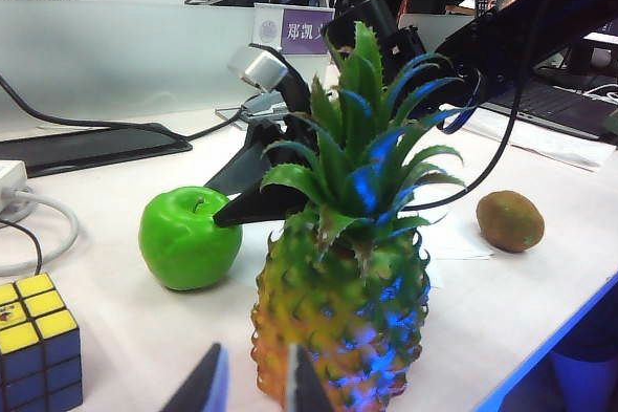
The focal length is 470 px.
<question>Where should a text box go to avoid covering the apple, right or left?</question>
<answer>right</answer>
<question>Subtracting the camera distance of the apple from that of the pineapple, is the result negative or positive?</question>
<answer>negative</answer>
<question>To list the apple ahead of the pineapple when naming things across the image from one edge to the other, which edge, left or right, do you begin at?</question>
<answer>left</answer>
